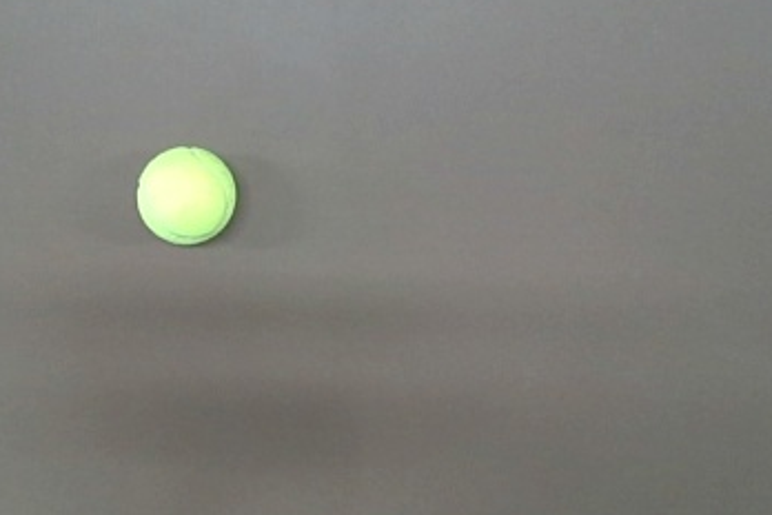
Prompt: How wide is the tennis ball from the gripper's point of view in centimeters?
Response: 6.8 cm

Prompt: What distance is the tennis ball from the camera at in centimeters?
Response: 56.4 cm

